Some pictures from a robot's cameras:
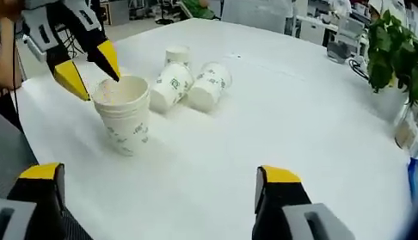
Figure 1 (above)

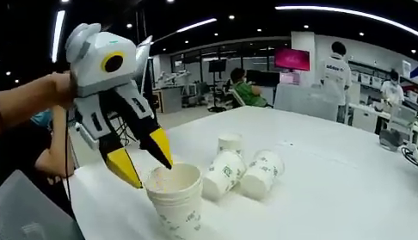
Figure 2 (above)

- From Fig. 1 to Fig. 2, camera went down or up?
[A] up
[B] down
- [A]
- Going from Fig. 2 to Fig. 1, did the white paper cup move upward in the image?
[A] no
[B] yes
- [B]
